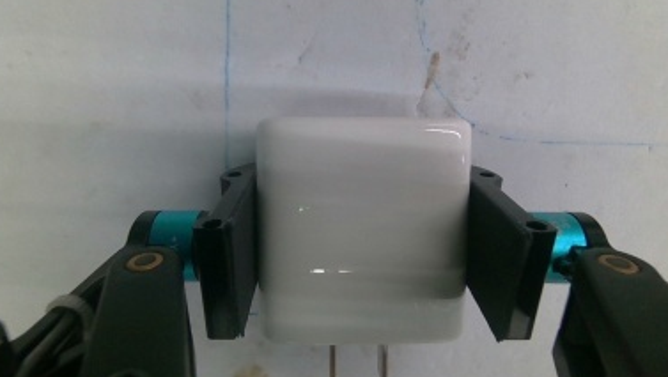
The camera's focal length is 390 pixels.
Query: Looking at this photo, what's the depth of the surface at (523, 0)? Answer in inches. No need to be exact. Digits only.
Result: 4
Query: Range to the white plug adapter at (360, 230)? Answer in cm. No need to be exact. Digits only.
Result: 8
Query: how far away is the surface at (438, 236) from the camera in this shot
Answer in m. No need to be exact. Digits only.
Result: 0.08
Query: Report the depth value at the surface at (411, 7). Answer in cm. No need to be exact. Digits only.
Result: 11
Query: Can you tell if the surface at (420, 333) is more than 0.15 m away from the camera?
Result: Nope
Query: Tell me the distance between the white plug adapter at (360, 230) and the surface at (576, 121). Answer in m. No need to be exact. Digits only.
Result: 0.08
